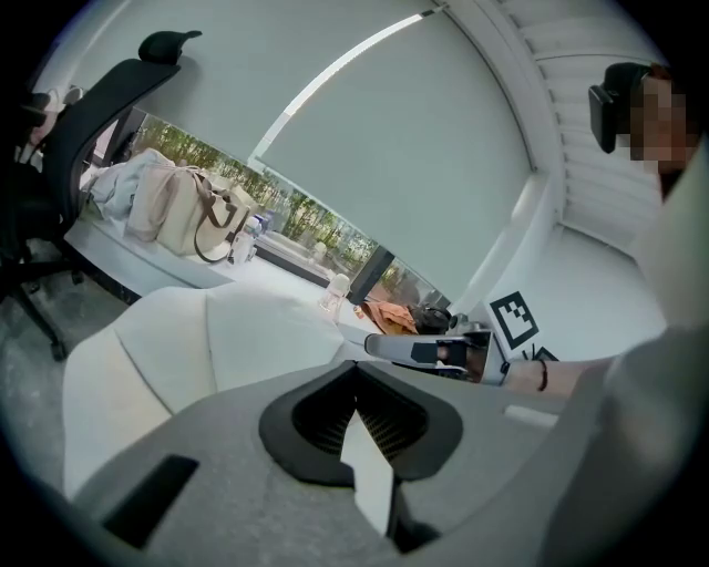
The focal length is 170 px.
true distance the spot at pixel [421, 367] to the spot at pixel [270, 256]	862 mm
range the spot at pixel [435, 237] to the spot at pixel [459, 342]	1018 mm
the spot at pixel [421, 367] distance from viewpoint	149 mm
lens-to-spot at pixel [474, 369] distance	133 mm
lens-to-spot at pixel [437, 225] distance	972 mm
